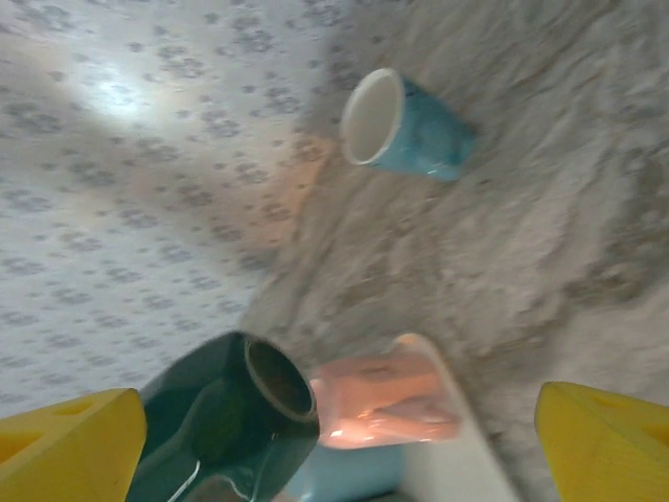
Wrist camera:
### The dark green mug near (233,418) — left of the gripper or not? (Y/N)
Y.

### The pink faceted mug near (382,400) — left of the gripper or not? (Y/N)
N.

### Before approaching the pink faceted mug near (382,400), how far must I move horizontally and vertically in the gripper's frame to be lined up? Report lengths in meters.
0.038 m right; 0.183 m down.

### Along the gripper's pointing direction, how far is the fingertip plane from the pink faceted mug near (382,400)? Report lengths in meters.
Approximately 0.183 m.

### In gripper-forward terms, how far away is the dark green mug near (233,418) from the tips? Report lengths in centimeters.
4.8 cm forward.

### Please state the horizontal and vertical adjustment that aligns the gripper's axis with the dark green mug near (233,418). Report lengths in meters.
0.041 m left; 0.056 m down.

